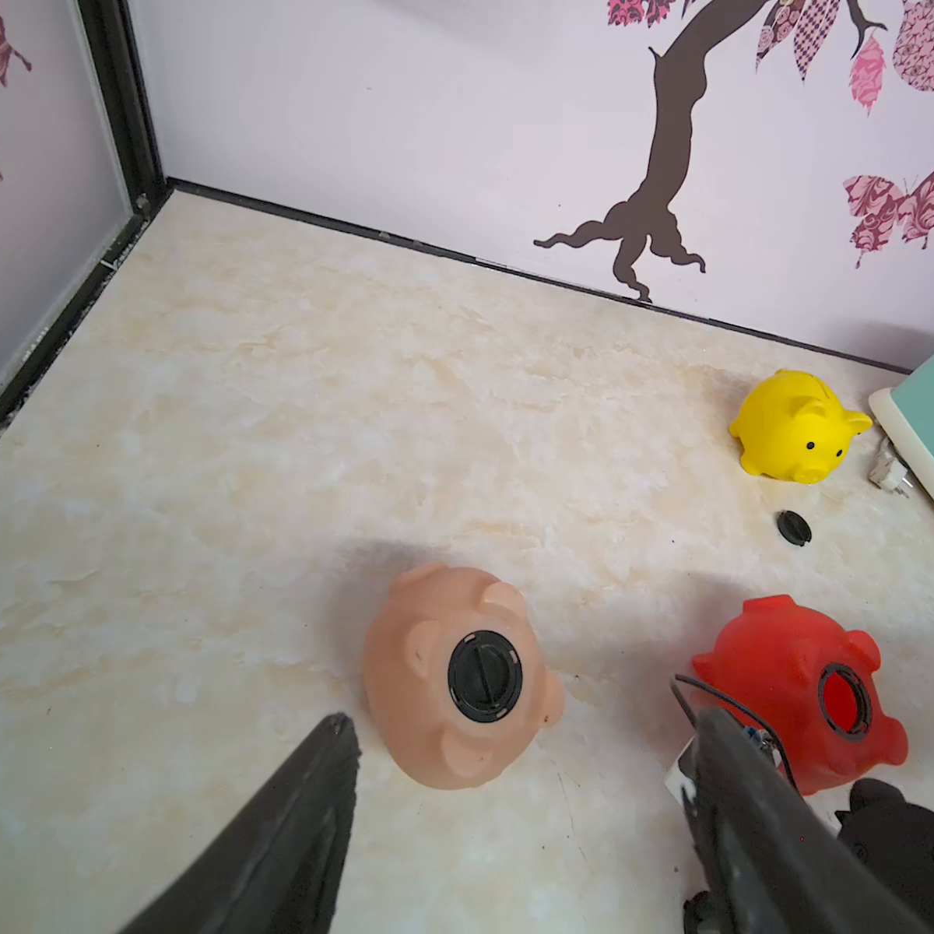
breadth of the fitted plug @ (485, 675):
1.7 in.
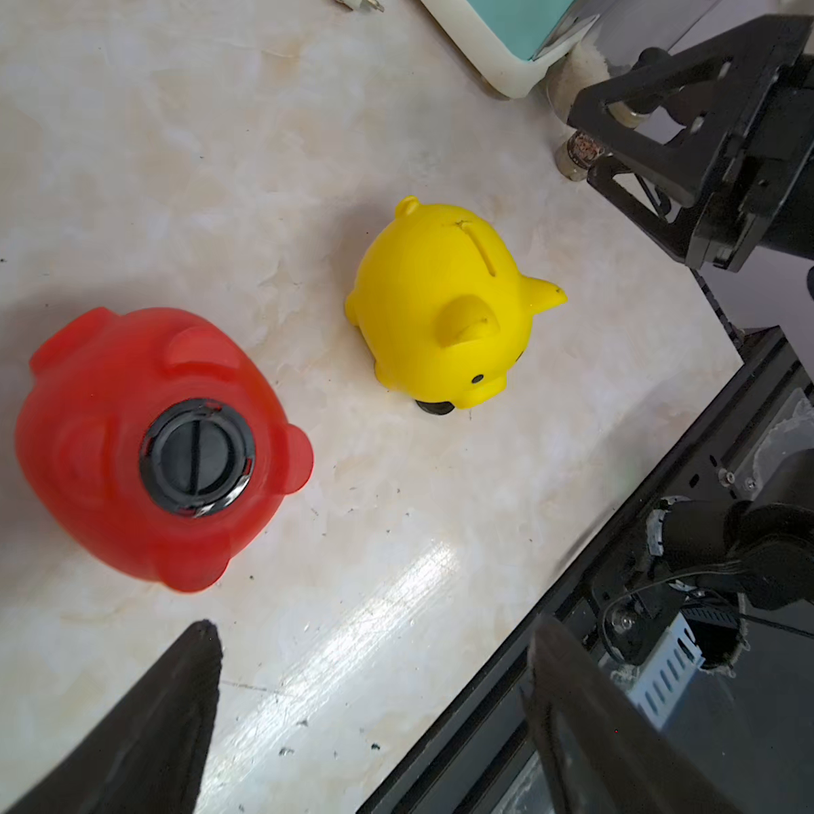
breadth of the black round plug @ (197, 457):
1.7 in.
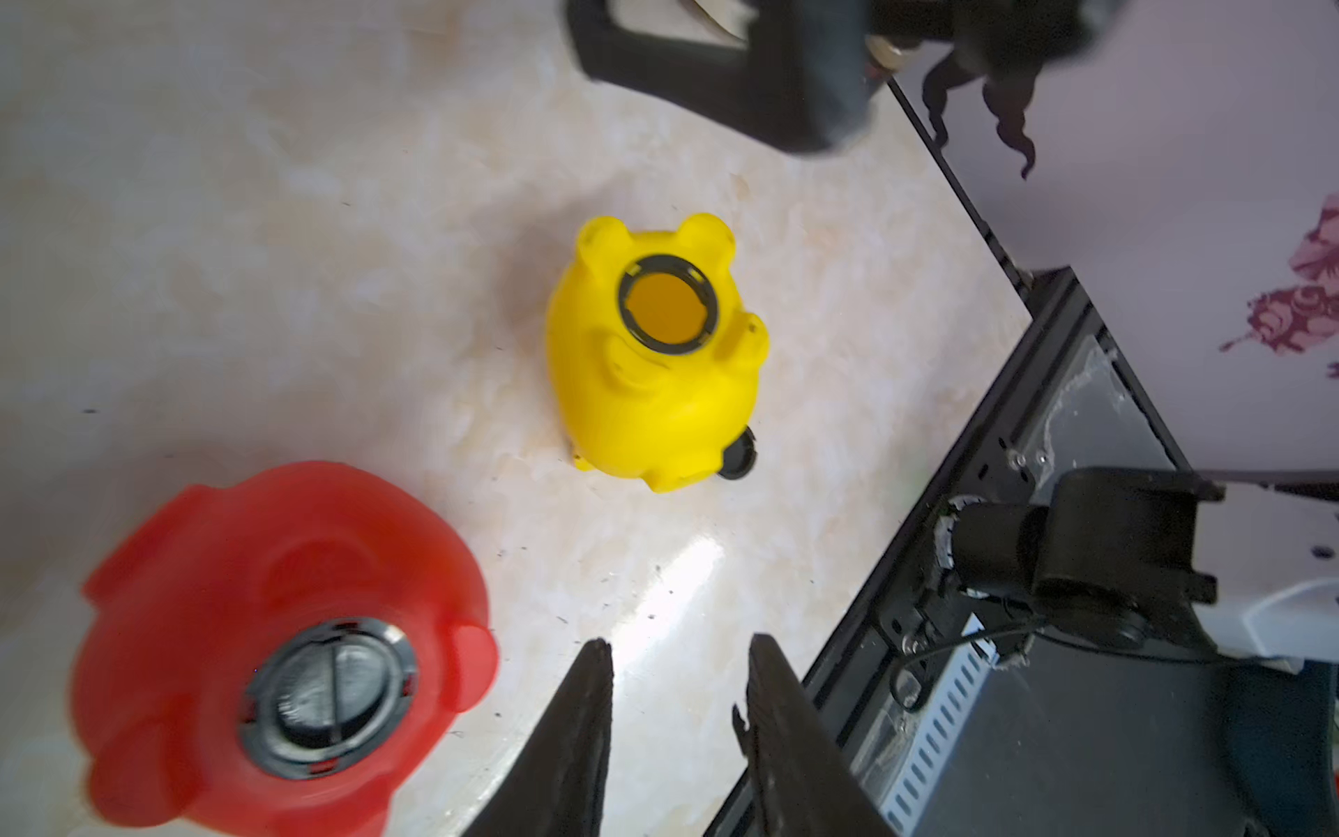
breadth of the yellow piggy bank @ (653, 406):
3.9 in.
